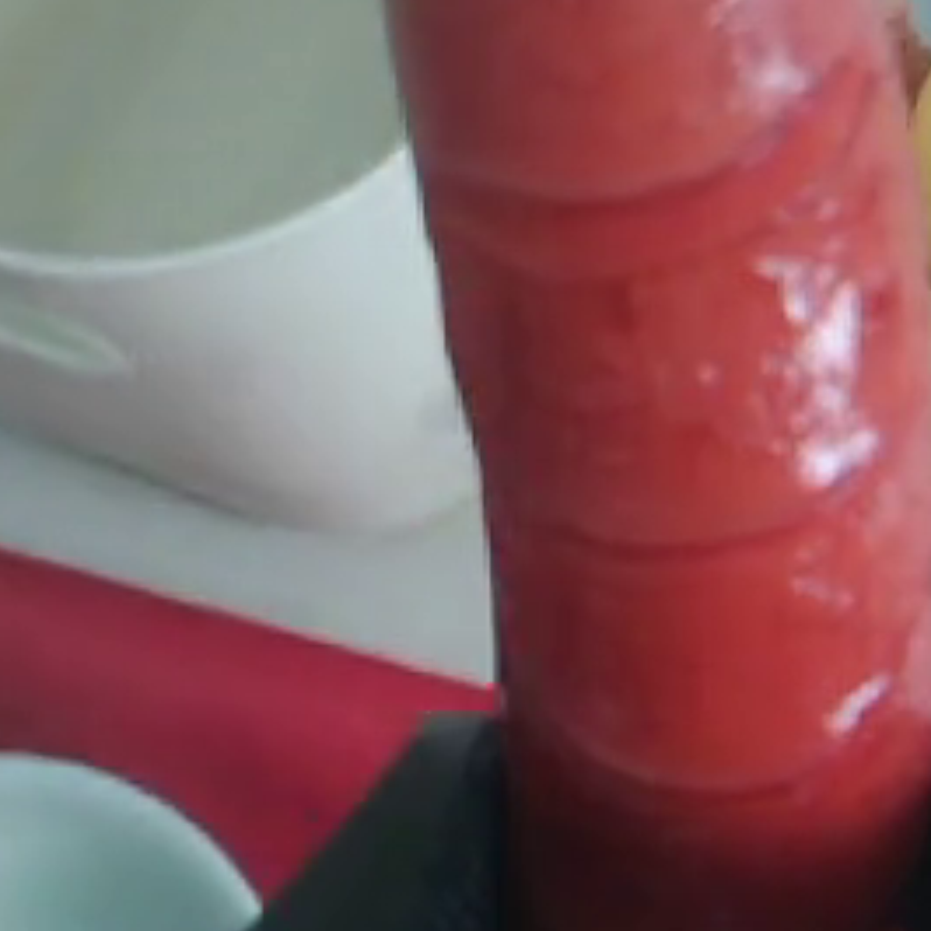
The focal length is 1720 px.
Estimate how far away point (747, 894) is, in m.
0.094
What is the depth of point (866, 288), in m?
0.089
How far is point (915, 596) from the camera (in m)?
0.096
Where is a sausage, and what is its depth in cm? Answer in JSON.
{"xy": [645, 61], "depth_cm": 8.1}
